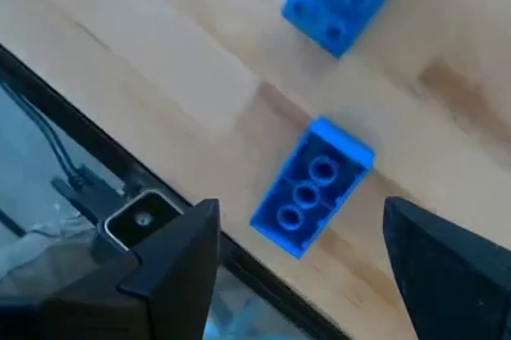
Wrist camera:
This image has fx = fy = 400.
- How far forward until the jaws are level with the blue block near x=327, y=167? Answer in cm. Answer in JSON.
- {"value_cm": 7.4}
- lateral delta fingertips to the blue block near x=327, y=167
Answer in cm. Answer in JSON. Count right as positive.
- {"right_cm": 1.7}
